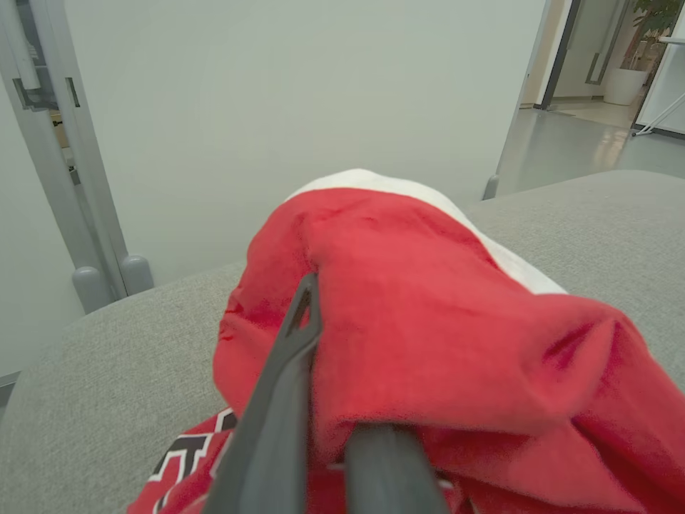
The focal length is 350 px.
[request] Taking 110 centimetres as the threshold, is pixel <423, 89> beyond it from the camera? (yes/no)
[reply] No.
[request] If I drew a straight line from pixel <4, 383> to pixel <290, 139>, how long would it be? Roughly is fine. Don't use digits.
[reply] Fifty-nine centimetres.
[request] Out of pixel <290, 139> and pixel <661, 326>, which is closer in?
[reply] Pixel <661, 326>.
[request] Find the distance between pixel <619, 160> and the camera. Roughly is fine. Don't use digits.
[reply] Two hundred ten centimetres.
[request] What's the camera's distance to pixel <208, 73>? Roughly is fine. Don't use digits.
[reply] Forty-five centimetres.
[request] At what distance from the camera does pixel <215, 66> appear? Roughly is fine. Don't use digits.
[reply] Forty-six centimetres.
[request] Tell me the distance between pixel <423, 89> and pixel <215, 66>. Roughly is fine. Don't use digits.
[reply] Forty centimetres.
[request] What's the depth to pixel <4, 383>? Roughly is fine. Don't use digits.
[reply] Forty-eight centimetres.
